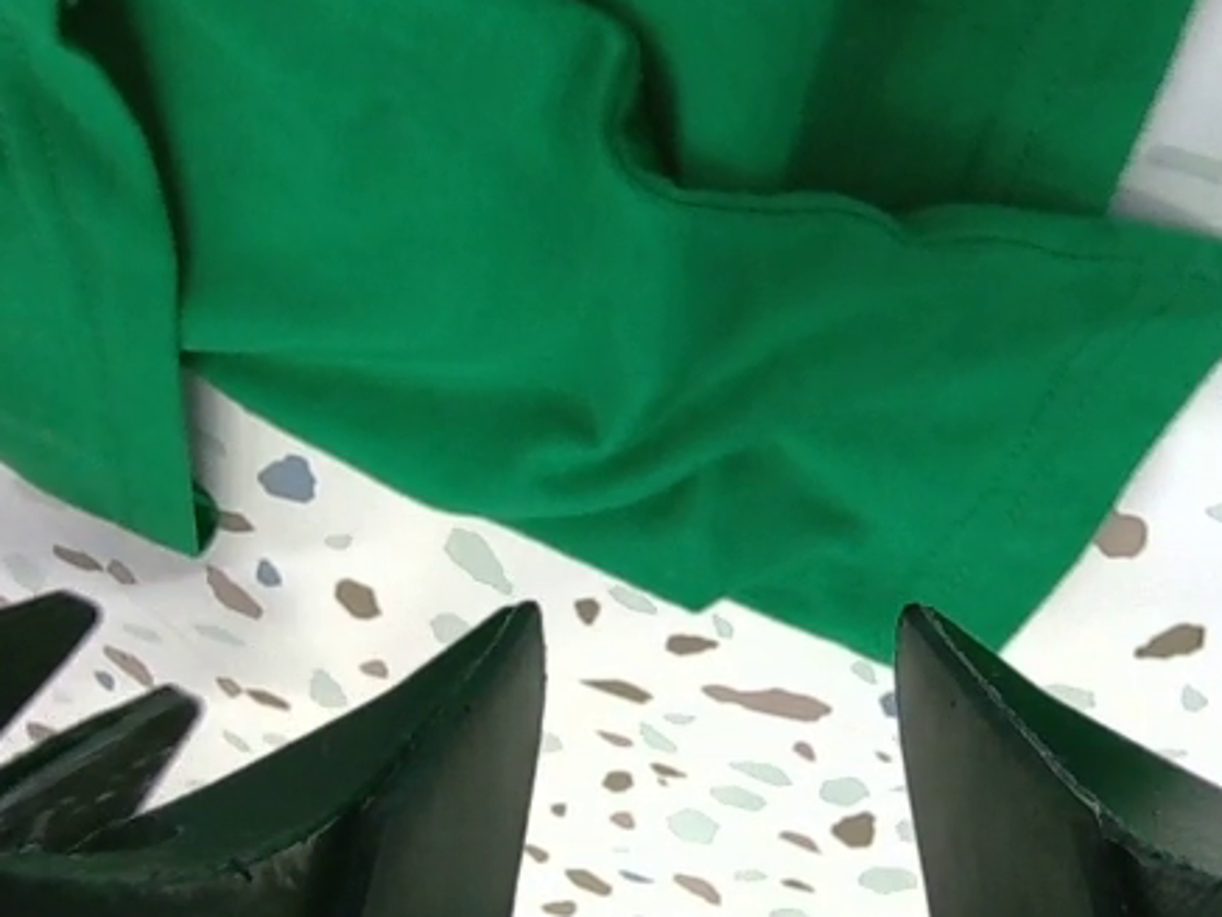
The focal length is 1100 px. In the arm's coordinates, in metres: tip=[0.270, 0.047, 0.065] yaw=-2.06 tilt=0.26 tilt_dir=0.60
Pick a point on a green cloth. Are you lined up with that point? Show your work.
Green cloth: at (652, 275)
Where the gripper would land: (776, 433)
Gap right in the picture ~ -0.019 m
Gap up in the picture ~ 0.029 m
Picture right, in the arm's axes = (cos(yaw), sin(yaw)) = (cos(-2.06), sin(-2.06)) = (-0.470, -0.883)
Picture up, in the arm's axes = (-sin(yaw), cos(yaw)) = (0.883, -0.470)
Move = gap right * picture right + gap up * picture up = -0.019 * (-0.470, -0.883) + 0.029 * (0.883, -0.470) = (0.035, 0.003) m
Goal = tip + move = (0.270, 0.047) + (0.035, 0.003) = (0.305, 0.050) m
Length of the move = sqrt(0.035**2 + 0.003**2) = 0.035 m
Lined up (within 0.02 m)? 0.035 >= 0.02, so no
